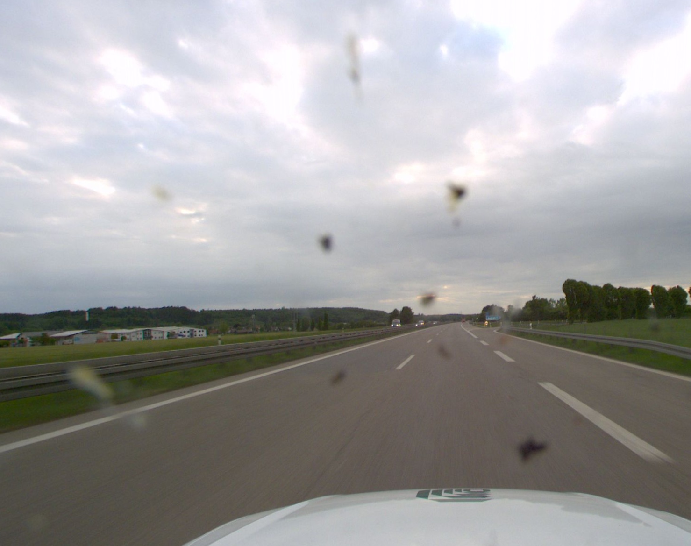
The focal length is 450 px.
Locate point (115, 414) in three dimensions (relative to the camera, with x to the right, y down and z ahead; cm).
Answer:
(-389, 250, 886)

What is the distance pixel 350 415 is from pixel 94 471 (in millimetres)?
3376

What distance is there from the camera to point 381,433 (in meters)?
6.16

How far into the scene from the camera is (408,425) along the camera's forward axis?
648 centimetres

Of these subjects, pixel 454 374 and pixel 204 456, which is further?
pixel 454 374

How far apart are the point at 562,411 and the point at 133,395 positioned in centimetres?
886

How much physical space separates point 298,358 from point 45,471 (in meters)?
15.3

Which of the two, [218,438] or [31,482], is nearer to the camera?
[31,482]

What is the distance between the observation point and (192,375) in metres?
13.7

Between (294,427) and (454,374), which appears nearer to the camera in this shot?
(294,427)

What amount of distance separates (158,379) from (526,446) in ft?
33.9

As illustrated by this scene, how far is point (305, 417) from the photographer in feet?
24.7

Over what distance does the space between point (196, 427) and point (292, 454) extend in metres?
2.40

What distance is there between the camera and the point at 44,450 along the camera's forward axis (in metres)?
6.51

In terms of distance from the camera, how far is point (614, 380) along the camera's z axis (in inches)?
380

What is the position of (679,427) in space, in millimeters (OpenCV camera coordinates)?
(4457, 2028, 5124)

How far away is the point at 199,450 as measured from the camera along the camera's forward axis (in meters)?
5.86

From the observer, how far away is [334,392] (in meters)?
10.0

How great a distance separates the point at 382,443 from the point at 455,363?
10799 mm

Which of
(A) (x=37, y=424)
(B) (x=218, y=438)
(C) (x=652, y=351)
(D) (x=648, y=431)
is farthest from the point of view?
(C) (x=652, y=351)

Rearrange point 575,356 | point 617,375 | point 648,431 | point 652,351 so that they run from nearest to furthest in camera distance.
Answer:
point 648,431 → point 617,375 → point 652,351 → point 575,356

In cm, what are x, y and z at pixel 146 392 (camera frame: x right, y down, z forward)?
(-426, 268, 1119)

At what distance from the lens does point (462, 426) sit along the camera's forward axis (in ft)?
20.1
